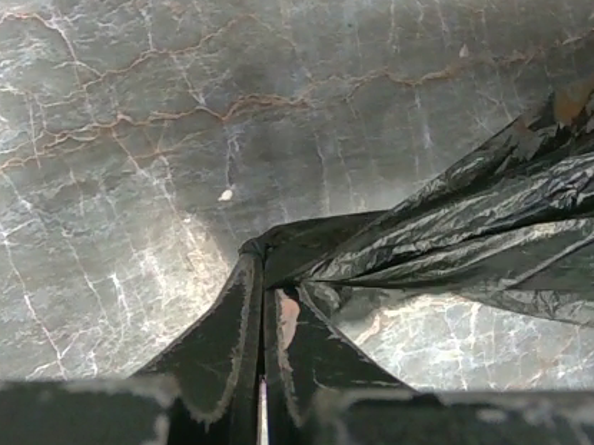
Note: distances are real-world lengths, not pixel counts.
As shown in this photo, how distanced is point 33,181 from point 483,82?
6.60 inches

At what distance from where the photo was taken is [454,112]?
23.8cm

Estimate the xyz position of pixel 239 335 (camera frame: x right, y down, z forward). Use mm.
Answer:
(-9, 17, 95)

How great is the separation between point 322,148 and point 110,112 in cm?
7.4

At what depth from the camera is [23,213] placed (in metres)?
0.18

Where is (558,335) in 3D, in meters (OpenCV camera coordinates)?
(0.120, 0.052, 0.291)

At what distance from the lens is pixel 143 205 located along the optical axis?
0.20 metres

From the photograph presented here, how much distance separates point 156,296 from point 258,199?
4.7cm

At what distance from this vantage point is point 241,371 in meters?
0.08

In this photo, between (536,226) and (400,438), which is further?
(536,226)

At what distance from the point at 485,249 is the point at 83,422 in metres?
0.13

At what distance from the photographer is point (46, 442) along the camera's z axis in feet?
0.10

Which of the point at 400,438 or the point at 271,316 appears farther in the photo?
the point at 271,316

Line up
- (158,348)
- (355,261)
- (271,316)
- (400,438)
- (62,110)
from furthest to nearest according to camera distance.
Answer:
(158,348) → (62,110) → (355,261) → (271,316) → (400,438)

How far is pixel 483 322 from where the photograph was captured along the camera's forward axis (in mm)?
268

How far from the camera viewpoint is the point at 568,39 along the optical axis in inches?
9.99

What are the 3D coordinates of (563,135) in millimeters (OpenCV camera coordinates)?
(68, -23, 160)

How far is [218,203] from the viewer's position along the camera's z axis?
20.6 centimetres

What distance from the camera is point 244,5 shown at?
7.64 inches

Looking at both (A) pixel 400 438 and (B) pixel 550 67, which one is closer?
(A) pixel 400 438

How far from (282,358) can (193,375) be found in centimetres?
1.3

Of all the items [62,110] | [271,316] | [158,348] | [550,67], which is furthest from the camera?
[550,67]
